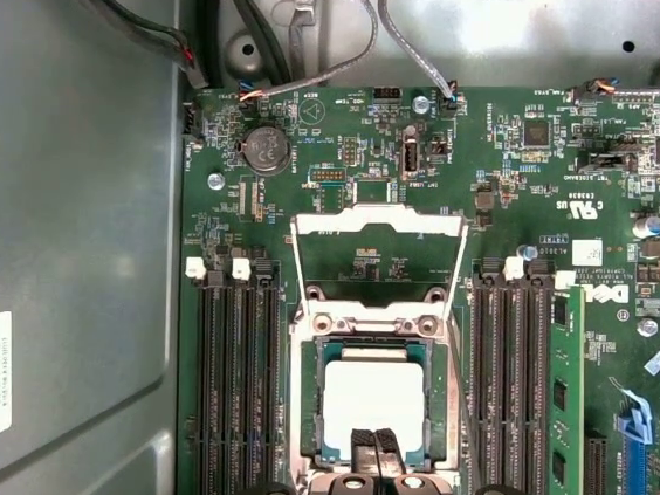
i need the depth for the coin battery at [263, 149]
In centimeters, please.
21.0 centimeters.
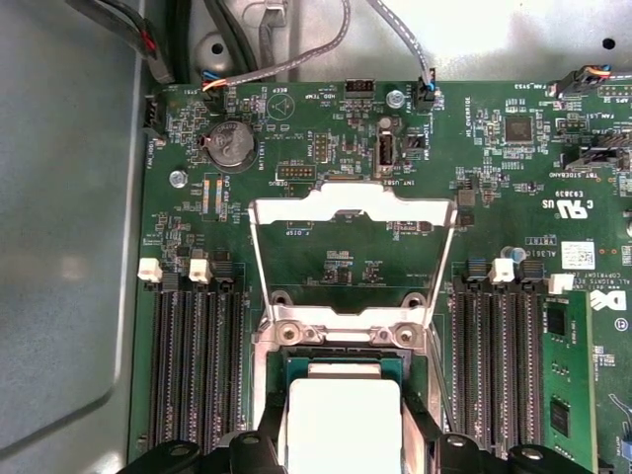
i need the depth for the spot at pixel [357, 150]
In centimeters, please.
16.9 centimeters.
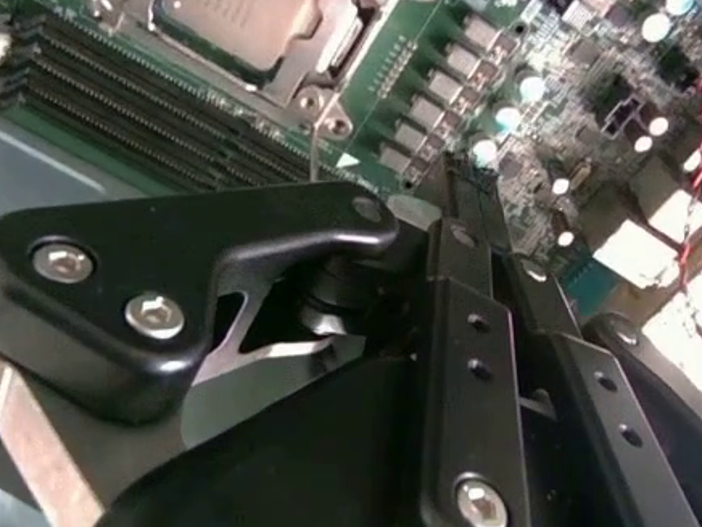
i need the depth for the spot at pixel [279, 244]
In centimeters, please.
9.6 centimeters.
